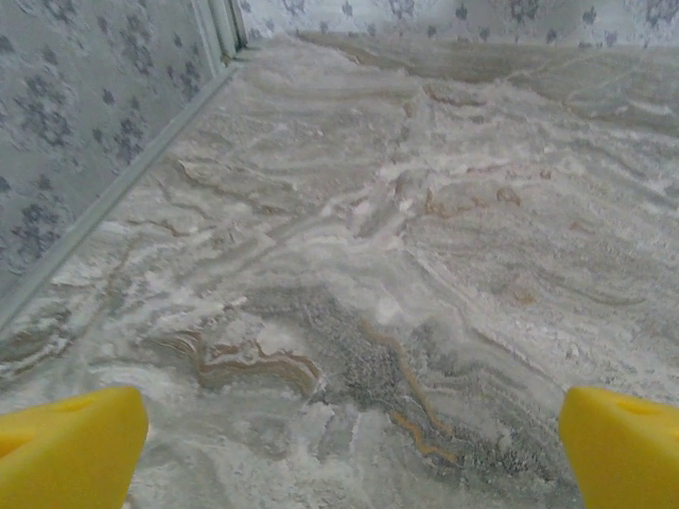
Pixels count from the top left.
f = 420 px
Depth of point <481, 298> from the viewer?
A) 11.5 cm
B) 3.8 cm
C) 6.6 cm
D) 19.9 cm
D) 19.9 cm
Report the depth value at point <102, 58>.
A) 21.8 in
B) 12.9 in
B) 12.9 in
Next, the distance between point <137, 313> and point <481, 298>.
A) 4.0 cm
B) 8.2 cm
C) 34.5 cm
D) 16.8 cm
D) 16.8 cm
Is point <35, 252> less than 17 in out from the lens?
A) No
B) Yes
B) Yes
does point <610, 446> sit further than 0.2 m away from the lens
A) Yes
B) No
B) No
